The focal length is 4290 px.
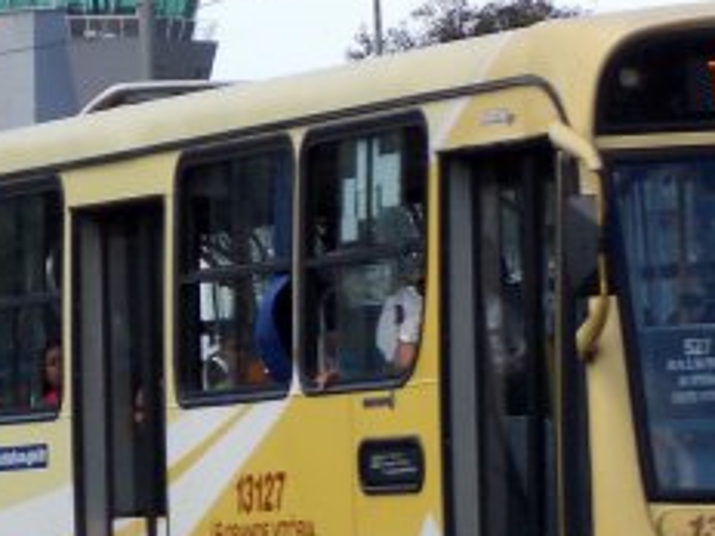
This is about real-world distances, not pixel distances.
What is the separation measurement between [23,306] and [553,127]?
4.79 m

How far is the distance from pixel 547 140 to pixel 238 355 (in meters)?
2.59

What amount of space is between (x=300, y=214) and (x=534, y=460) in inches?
78.7

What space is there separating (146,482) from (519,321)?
129 inches

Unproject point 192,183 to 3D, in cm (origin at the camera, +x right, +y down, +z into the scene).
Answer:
(-68, -35, 1773)

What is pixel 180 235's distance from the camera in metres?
17.8

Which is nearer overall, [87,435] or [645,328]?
[645,328]

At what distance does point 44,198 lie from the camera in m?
19.1

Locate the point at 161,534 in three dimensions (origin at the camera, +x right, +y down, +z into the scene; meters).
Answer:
(-0.82, 1.11, 17.93)

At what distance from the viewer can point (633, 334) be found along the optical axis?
14638 millimetres

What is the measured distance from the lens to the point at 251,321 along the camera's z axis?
1717 cm

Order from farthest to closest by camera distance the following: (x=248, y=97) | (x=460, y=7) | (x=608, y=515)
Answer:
(x=460, y=7), (x=248, y=97), (x=608, y=515)

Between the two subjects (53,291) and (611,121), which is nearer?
(611,121)

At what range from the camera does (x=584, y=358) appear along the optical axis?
48.4 ft

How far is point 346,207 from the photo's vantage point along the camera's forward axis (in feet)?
54.1

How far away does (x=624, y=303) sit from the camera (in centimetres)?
1466

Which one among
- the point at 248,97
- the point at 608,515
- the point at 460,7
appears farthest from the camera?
the point at 460,7

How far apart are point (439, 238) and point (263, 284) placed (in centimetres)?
154

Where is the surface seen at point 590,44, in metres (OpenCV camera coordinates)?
(0.81, -0.78, 14.98)

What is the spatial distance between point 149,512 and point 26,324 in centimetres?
142

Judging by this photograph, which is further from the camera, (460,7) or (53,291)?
(460,7)

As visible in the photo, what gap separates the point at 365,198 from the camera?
53.7 feet

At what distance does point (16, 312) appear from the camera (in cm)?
1922
